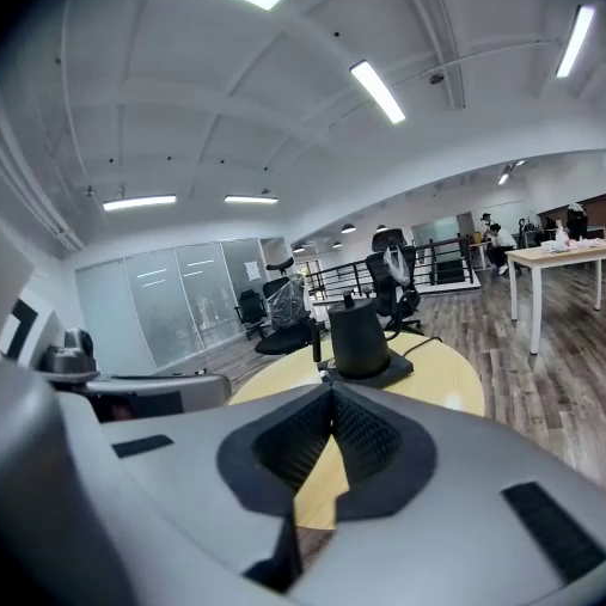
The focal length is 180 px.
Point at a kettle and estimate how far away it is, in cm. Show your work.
Pixel: (361, 352)
Opposite edges: (333, 341), (381, 328)
Size in pixels = sqrt((381 - 333)^2 + (341 - 328)^2) = 50 px
True size: about 10.9 cm
Distance = focal length * true size / size in pixels = 180 * 10.9 / 50 = 39.2 cm
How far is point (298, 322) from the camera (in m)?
1.90
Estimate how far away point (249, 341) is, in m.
3.44
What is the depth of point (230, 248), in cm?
412.1
